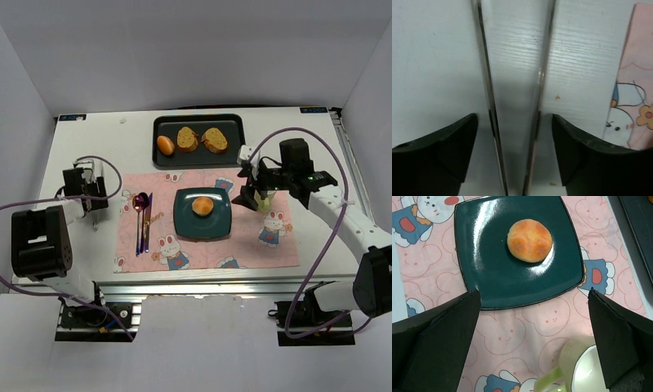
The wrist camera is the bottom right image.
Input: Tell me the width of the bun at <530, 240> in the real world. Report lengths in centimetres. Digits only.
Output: 6.8
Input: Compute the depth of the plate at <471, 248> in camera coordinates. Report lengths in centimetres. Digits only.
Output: 30.4
